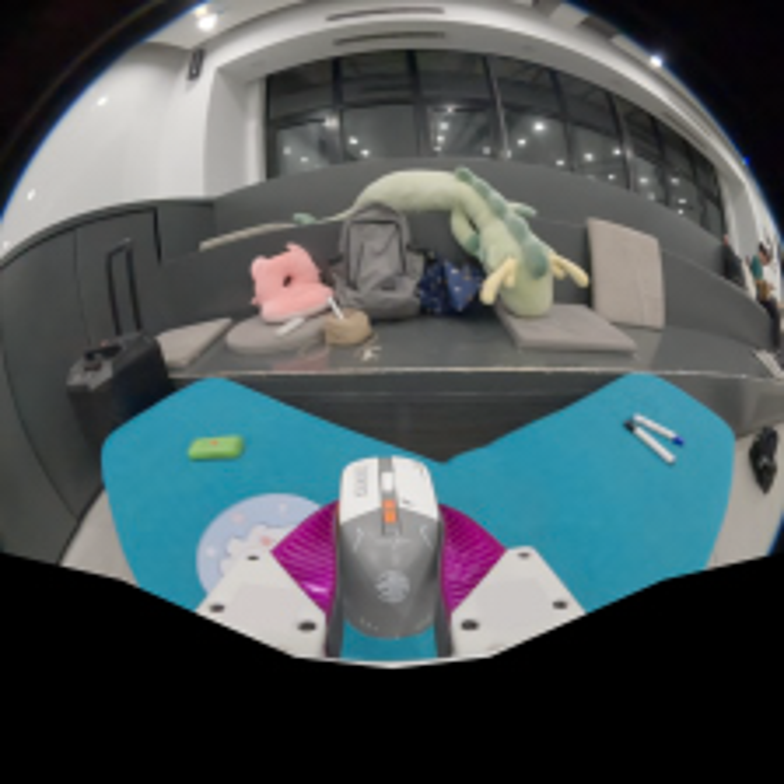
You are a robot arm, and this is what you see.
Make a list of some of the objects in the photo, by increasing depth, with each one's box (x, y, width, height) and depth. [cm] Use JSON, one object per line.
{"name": "light blue round mat", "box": [196, 494, 122, 98], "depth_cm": 35.3}
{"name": "green eraser", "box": [189, 434, 56, 24], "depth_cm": 47.9}
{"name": "gray cushion", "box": [497, 301, 140, 53], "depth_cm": 88.5}
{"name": "green dragon plush toy", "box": [326, 168, 262, 147], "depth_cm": 90.0}
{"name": "gray cushion", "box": [158, 318, 73, 50], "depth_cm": 96.6}
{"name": "gray cushion", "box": [588, 217, 77, 112], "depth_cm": 99.6}
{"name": "gray cushion", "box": [228, 315, 98, 39], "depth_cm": 100.6}
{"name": "gray backpack", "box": [332, 203, 92, 115], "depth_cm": 102.5}
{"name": "dark blue bag", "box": [420, 256, 63, 59], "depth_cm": 105.1}
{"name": "pink plush pillow", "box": [252, 245, 80, 77], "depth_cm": 117.2}

